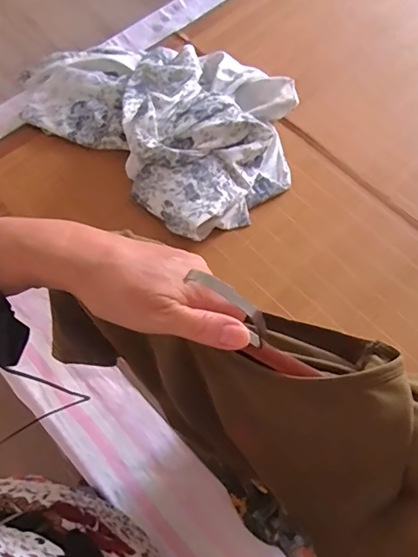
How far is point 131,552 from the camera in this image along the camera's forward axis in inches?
15.01

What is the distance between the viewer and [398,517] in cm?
30.2

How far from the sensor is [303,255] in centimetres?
109.9

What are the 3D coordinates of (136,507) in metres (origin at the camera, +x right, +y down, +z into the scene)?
(-0.139, 0.441, 0.902)

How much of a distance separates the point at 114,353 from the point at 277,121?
0.941 m

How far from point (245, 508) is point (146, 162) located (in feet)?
2.478

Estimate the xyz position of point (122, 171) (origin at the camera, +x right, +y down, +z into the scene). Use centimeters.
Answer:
(-21.0, -26.0, 115.8)

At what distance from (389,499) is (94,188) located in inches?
39.69

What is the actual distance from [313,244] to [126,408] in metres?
0.559

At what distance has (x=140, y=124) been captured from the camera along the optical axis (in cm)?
107.8

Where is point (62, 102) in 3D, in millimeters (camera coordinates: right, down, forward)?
(-369, -444, 1199)

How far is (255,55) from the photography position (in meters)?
1.364

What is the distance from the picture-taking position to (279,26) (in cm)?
139.6

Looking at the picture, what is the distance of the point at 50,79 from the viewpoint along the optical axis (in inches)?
47.53

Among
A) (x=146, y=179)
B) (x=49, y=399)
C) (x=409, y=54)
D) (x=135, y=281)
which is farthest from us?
(x=409, y=54)

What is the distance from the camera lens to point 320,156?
1.227 m

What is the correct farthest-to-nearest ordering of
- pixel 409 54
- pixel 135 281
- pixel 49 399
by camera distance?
pixel 409 54
pixel 49 399
pixel 135 281

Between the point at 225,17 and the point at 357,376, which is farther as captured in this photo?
the point at 225,17

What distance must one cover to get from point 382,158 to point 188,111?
0.518 m

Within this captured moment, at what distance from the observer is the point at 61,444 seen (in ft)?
2.936

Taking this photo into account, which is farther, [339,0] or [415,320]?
[339,0]

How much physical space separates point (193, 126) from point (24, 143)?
0.438m
